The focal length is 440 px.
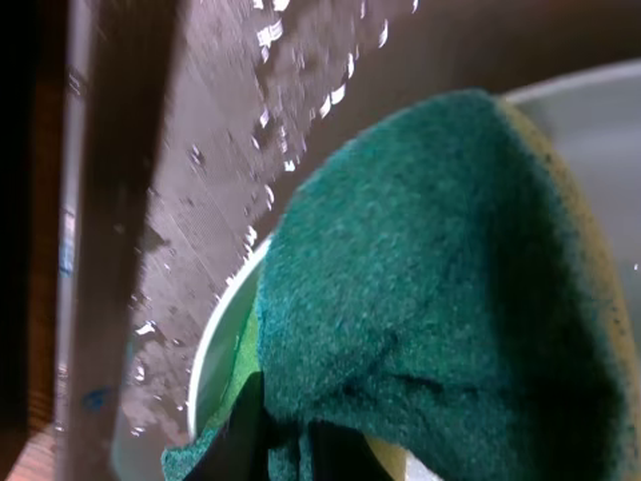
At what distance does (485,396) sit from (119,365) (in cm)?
10.7

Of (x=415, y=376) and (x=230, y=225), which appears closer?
(x=415, y=376)

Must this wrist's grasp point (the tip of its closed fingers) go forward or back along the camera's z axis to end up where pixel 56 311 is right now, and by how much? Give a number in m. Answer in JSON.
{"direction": "forward", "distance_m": 0.029}

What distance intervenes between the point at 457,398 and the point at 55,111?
0.105 meters

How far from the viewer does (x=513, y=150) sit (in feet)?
0.250

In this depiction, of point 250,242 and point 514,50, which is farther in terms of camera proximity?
point 250,242

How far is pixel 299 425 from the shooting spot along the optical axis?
0.242 feet

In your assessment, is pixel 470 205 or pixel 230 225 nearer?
pixel 470 205

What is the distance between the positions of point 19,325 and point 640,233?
161 mm

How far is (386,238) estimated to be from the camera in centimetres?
7.5

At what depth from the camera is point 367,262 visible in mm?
75

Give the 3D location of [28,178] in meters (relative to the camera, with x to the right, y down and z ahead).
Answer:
(-0.074, -0.016, 0.104)

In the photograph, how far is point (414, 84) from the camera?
0.087m

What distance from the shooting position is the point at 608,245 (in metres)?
0.093

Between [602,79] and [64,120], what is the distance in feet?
0.367

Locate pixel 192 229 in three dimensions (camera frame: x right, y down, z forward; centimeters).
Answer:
(-3.2, -0.3, 10.6)

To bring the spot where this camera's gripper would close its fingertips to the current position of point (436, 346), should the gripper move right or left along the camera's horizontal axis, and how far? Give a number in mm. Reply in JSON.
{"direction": "right", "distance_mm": 27}

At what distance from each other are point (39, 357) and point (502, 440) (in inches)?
5.27

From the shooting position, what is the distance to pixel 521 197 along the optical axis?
7.5 cm

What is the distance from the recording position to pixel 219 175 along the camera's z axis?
100 millimetres

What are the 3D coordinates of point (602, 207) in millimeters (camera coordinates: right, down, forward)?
(57, -7, 90)

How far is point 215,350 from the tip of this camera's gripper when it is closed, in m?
0.032

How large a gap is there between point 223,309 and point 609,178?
9.1 cm

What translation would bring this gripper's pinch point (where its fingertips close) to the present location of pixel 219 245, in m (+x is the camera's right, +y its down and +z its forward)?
(-0.018, -0.033, 0.012)

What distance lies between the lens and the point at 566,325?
2.96 inches
